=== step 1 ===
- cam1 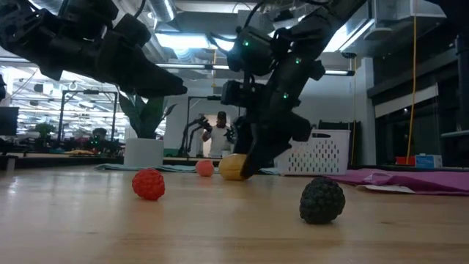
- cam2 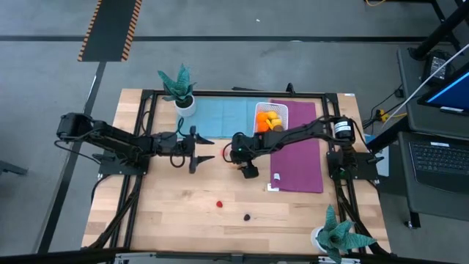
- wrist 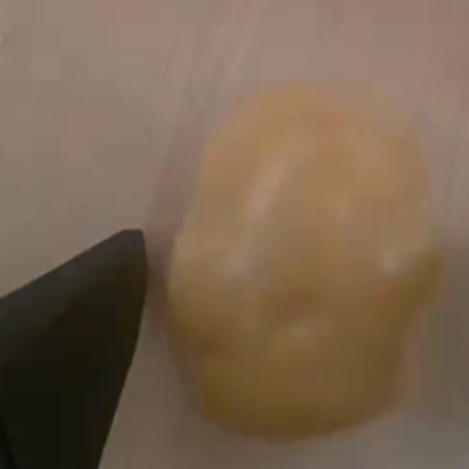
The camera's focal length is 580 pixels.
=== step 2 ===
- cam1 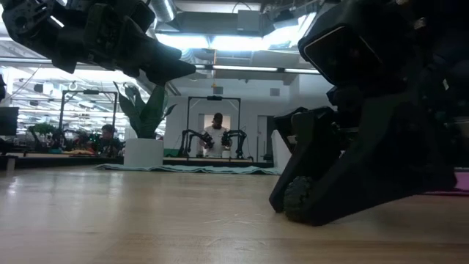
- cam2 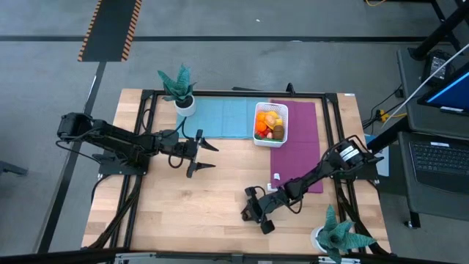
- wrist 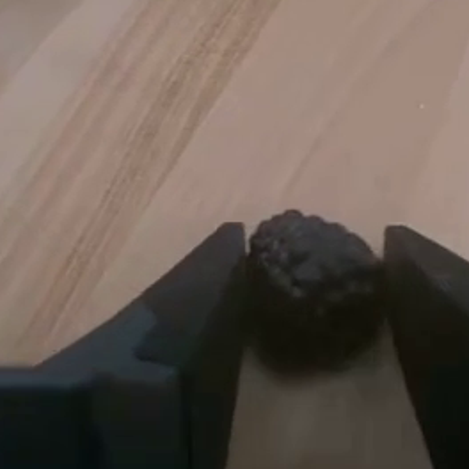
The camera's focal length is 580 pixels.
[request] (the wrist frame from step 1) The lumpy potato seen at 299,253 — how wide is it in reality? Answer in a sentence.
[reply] The lumpy potato seen at 299,253 is roughly 4.8cm across.
